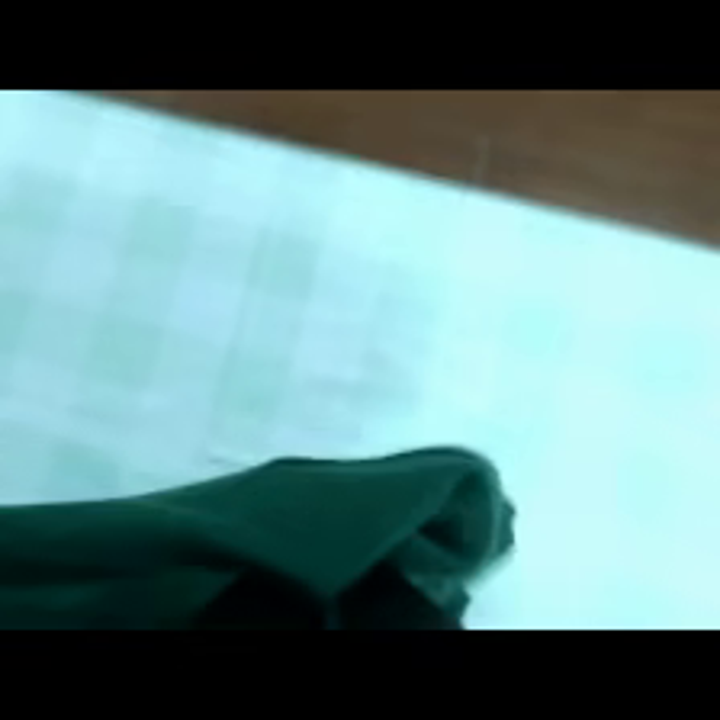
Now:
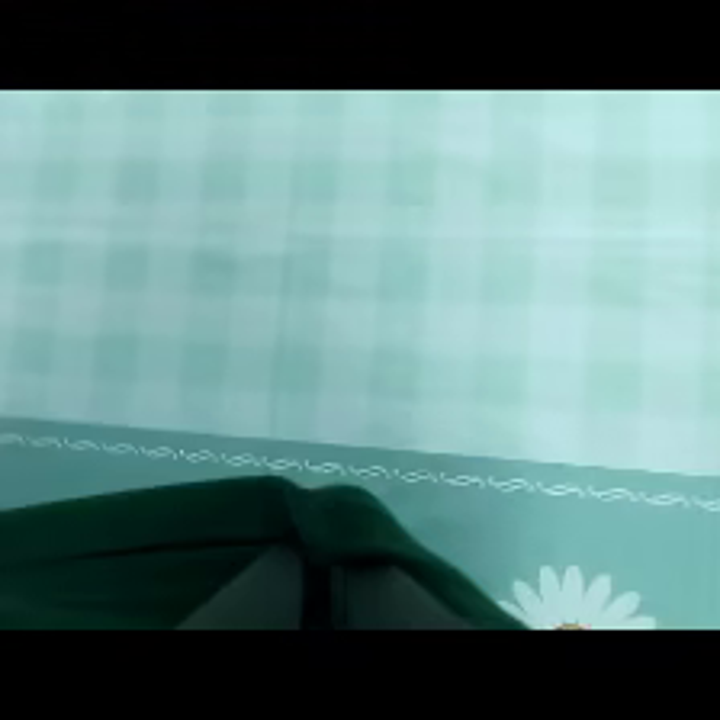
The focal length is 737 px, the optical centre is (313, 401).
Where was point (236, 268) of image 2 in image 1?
[96, 480]
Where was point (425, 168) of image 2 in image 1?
[378, 398]
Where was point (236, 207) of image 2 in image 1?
[112, 391]
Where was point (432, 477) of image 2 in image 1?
out of view
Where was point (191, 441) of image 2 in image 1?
out of view
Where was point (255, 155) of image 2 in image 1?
[153, 325]
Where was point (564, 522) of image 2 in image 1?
out of view
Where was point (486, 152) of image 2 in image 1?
[457, 397]
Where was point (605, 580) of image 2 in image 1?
out of view
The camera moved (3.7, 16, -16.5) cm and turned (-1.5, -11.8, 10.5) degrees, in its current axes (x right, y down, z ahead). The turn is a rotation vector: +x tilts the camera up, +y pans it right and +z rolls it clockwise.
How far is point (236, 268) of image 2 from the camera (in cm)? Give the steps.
Match in image 1: (96, 480)
Lens distortion: small
Corrected for the turn = (96, 480) rotated by (1.5, 11.8, -10.5) degrees = (269, 481)
Disparity in y = 481 − 268 = 213 px
Pixels from centre = 481 − 401 = 80 px
Depth = (focal length × move down − pixels from centre × move ahead) / disparity = (737 × 16 − 80 × (-16.5)) / 213 = (11792 − (-1320)) / 213 = 13112 / 213 = 61.6 cm
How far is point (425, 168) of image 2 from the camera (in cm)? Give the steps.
Match in image 1: (378, 398)
Lens distortion: small
Corrected for the turn = (378, 398) rotated by (1.5, 11.8, -10.5) degrees = (532, 352)
Disparity in y = 352 − 168 = 184 px
Pixels from centre = 352 − 401 = -49 px
Depth = (focal length × move down − pixels from centre × move ahead) / disparity = (737 × 16 − (-49) × (-16.5)) / 184 = (11792 − 808.5) / 184 = 10983.5 / 184 = 59.7 cm
